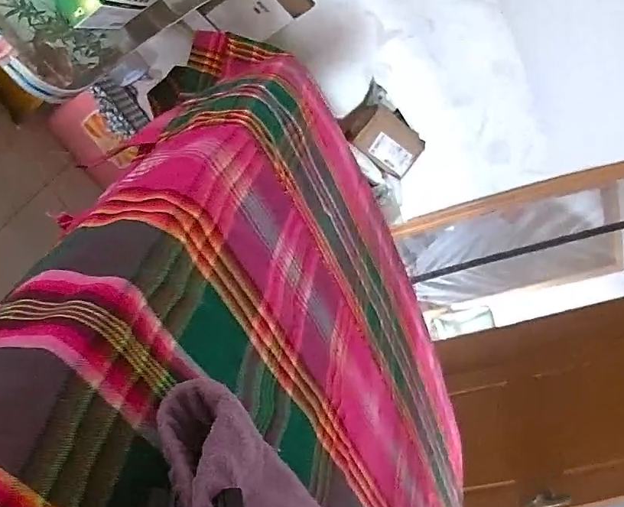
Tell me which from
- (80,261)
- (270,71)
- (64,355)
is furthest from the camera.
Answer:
(270,71)

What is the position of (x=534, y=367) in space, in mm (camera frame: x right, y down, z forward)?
(1014, 430, 1906)

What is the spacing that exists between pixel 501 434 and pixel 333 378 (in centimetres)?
167.6

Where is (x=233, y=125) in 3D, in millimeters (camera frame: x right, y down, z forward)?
(-45, -82, 289)

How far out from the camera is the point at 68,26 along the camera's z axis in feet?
1.234

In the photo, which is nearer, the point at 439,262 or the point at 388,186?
the point at 388,186

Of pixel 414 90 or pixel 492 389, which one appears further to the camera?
pixel 492 389

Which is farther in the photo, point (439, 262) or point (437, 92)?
point (439, 262)

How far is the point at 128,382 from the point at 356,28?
1.430 meters

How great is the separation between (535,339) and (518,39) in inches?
53.32

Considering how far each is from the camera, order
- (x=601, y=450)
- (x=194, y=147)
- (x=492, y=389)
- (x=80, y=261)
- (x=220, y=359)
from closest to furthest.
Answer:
(x=80, y=261), (x=220, y=359), (x=194, y=147), (x=601, y=450), (x=492, y=389)

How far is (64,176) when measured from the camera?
1054 mm

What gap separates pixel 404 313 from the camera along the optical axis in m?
0.590

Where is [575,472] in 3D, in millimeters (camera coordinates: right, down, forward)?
(988, 675, 1369)

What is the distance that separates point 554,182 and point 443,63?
0.557 m

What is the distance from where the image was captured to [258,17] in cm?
121.3

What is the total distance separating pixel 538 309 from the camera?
7.310 feet

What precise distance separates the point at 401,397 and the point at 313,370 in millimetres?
219

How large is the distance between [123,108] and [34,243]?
373 mm

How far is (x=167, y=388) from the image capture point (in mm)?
151

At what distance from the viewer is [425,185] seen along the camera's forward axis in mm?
1610

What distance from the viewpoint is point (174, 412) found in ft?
0.454

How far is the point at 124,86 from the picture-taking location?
1.027 metres
